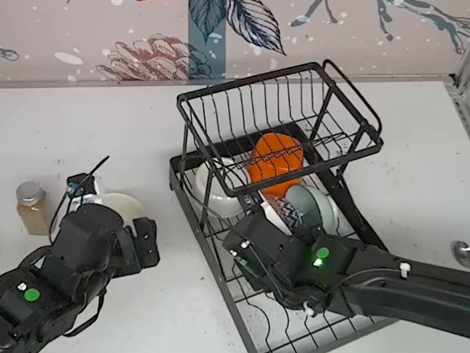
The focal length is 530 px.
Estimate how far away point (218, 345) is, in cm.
85.9
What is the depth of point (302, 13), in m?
1.16
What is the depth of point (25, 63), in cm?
123.5
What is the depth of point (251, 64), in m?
1.25
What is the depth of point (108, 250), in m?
0.62
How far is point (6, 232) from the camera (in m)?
0.99
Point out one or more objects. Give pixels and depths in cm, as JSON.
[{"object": "metal spoon", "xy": [464, 252], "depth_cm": 94.5}]
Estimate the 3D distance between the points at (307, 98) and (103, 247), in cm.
47.0
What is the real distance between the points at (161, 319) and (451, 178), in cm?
63.6
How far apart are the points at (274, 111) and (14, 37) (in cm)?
63.4
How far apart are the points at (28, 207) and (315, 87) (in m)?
0.54
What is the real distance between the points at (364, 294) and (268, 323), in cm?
32.0
